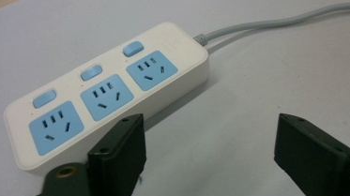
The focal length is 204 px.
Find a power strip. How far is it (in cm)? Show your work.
Pixel: (109, 88)
Edge pixels: (13, 149), (203, 48)
Size in pixels = √((203 − 13)² + (149 − 48)²) = 215 px
True size ≈ 16.5 cm
Depth = focal length × true size / size in pixels = 204 × 16.5 / 215 = 15.7 cm
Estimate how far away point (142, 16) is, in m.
0.262
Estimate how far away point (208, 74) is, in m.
0.191
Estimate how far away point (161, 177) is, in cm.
15.5
